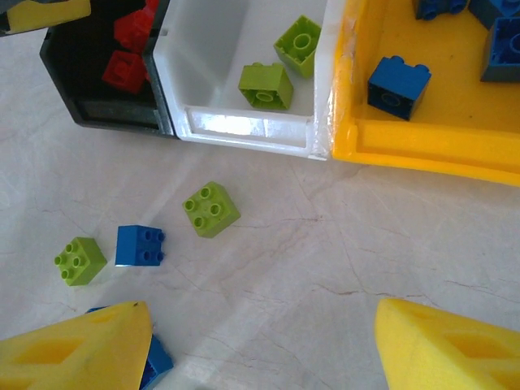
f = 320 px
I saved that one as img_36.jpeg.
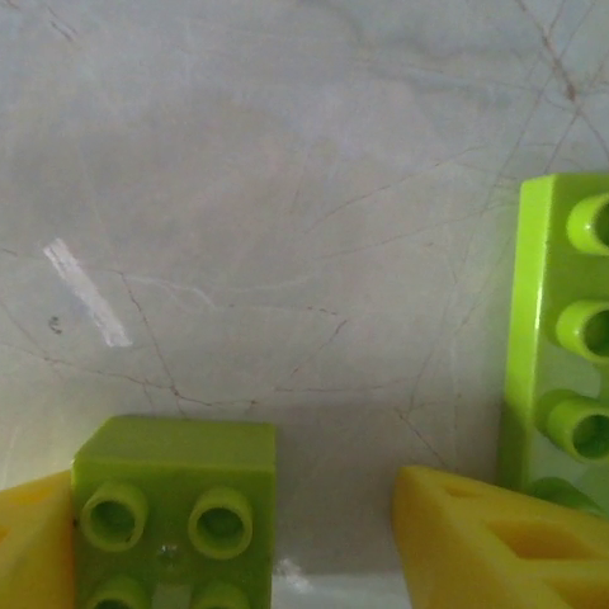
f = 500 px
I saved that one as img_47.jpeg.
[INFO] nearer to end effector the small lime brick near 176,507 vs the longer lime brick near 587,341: The small lime brick.
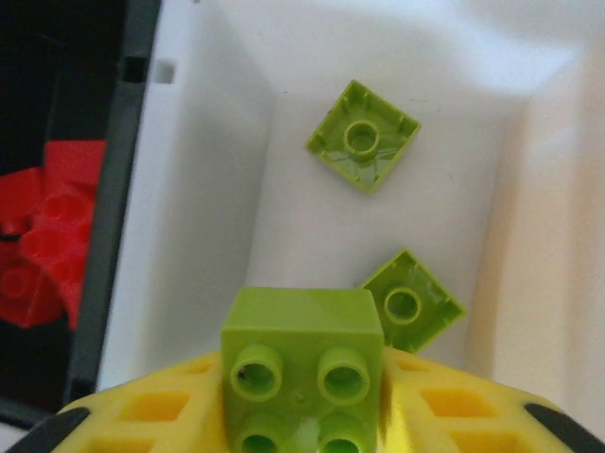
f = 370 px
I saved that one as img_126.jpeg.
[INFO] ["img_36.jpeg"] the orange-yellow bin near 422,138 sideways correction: 9.0cm to the right.
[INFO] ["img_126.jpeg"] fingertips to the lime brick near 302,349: 2.4cm.
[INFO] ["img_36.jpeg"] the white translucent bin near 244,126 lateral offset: 1.1cm to the left.
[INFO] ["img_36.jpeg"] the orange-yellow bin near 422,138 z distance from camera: 17.5cm.
